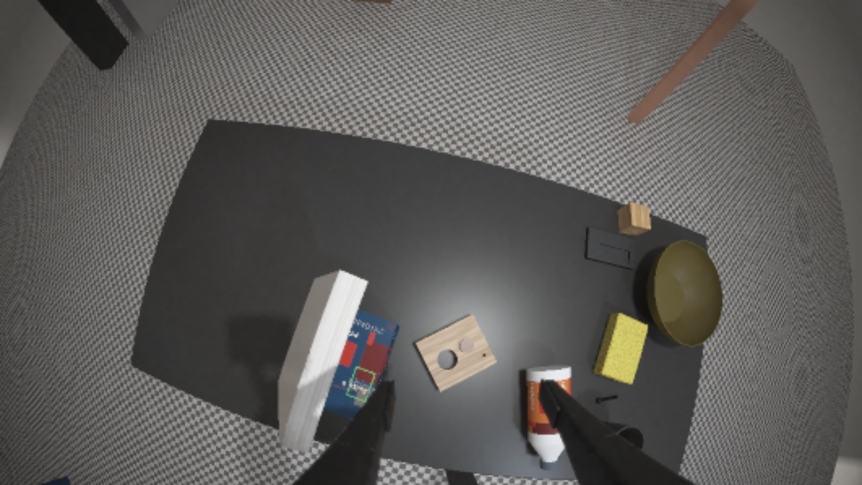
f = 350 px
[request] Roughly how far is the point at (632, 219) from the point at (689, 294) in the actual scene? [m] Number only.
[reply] 0.20
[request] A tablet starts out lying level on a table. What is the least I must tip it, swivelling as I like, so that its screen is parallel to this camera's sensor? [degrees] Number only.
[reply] 16
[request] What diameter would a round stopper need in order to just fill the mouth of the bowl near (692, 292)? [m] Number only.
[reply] 0.18
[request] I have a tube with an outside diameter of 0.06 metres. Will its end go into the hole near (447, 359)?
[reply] No
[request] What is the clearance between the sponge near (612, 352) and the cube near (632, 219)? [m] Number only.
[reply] 0.15
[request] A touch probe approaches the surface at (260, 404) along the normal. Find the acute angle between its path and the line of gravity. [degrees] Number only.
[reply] 0
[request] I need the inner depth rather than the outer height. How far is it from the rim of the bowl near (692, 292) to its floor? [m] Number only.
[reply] 0.07
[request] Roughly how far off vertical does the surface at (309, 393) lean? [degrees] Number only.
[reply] 68
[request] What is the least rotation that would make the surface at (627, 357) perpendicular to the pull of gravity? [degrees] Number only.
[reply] 0
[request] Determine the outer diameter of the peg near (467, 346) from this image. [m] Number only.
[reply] 0.02
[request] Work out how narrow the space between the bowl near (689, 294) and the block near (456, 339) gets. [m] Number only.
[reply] 0.27
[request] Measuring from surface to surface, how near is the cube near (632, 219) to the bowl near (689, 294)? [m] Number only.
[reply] 0.04
